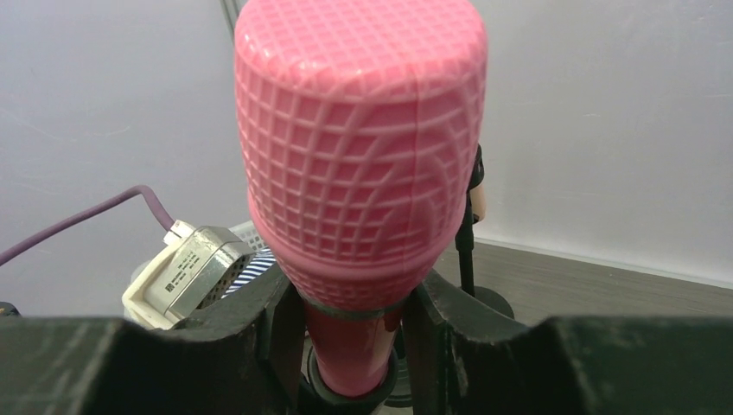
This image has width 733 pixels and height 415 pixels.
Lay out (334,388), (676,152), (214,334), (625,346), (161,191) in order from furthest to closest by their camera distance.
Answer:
(161,191)
(676,152)
(334,388)
(214,334)
(625,346)

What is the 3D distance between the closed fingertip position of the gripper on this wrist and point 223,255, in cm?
5.9

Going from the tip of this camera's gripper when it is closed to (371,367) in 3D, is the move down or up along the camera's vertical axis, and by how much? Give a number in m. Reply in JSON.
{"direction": "down", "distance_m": 0.029}

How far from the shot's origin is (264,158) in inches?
2.41

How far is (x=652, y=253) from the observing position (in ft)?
1.78

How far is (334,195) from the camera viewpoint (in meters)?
0.06

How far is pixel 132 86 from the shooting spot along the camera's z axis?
67.2 cm

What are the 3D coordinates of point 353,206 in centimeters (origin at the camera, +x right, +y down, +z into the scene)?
(-0.1, -0.1, 6.2)

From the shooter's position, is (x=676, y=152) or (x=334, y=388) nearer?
(x=334, y=388)

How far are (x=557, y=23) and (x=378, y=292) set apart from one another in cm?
54.4

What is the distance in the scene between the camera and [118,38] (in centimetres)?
64.3

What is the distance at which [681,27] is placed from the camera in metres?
0.42

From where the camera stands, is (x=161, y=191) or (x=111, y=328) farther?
(x=161, y=191)

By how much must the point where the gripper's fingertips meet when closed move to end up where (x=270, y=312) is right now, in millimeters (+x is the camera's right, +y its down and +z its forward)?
(-17, 4, -66)

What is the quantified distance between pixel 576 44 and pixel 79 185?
0.80 m

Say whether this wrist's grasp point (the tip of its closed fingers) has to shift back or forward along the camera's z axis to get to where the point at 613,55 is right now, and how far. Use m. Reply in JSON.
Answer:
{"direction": "forward", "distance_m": 0.315}

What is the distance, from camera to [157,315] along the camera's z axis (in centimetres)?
15.1

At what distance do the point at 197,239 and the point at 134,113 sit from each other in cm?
65.6

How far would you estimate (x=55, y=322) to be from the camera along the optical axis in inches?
1.31

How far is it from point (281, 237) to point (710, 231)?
63.6cm

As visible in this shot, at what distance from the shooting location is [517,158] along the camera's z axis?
0.60m

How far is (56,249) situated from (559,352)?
2.630 ft

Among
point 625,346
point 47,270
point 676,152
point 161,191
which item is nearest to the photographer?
point 625,346

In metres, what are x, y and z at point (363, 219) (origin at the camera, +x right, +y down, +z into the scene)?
(0.000, 0.001, 0.064)

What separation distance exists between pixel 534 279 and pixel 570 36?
324 mm

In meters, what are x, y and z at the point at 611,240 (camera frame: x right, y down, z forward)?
(0.385, 0.044, 0.572)

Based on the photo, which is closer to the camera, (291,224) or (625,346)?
(625,346)
